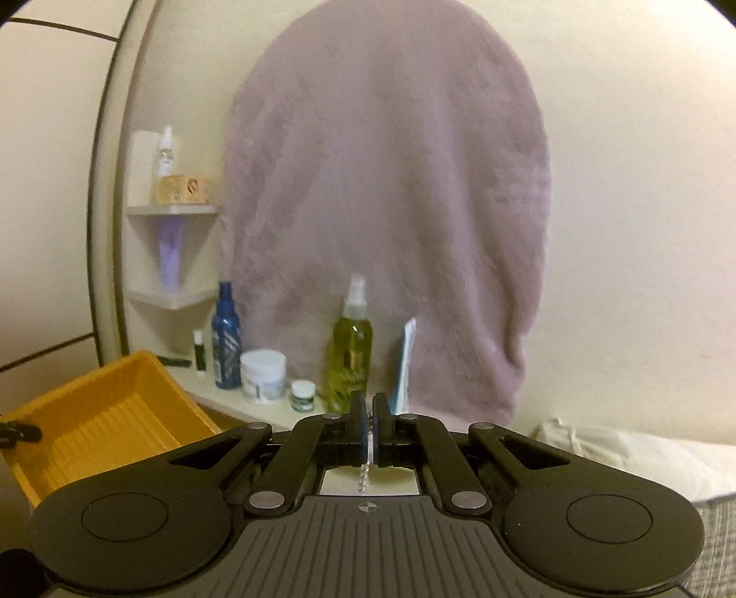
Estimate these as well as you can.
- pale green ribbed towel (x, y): pale green ribbed towel not visible
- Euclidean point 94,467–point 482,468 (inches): 18
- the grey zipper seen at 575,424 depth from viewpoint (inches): no grey zipper visible
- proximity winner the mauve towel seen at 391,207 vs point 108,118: mauve towel seen at 391,207
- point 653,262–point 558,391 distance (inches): 9
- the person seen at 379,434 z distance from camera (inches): person not found
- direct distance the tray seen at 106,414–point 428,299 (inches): 18
